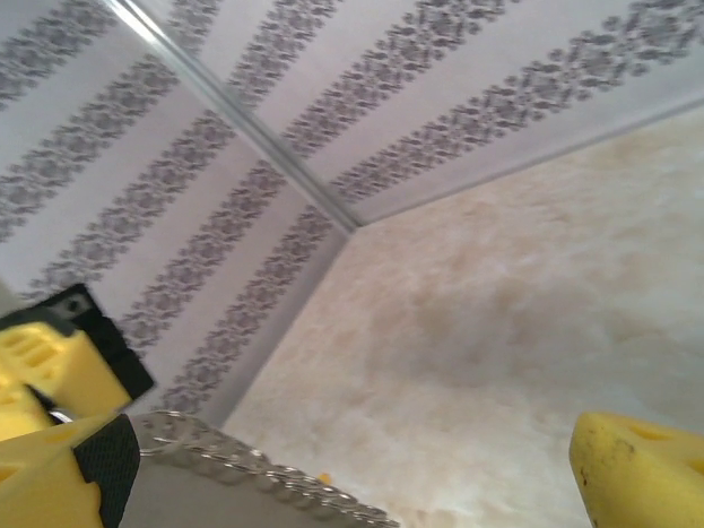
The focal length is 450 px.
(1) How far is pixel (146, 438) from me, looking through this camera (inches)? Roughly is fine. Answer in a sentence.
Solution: Pixel (146, 438) sits 6 inches from the camera.
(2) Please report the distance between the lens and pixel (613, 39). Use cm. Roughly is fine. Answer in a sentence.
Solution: Seen from the camera, pixel (613, 39) lies at a depth of 44 centimetres.
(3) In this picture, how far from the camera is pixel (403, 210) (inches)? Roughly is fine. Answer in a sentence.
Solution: From the lens, pixel (403, 210) is about 33 inches away.
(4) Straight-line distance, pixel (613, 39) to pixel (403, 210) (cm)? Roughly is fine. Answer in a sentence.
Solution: Between pixel (613, 39) and pixel (403, 210), the distance is 46 centimetres.
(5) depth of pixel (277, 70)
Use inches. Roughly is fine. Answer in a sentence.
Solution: Pixel (277, 70) is at a depth of 29 inches.
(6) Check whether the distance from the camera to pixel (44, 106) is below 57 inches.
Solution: yes
